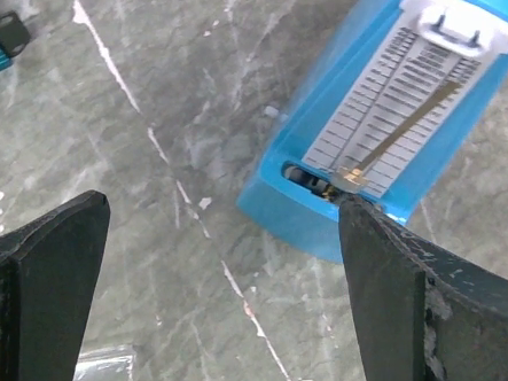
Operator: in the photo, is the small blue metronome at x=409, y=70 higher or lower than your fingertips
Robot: higher
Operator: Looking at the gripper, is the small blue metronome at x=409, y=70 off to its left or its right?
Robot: right
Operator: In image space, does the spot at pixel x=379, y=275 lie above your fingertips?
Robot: no
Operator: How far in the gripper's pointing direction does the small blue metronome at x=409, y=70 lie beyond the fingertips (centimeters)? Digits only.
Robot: 4.1
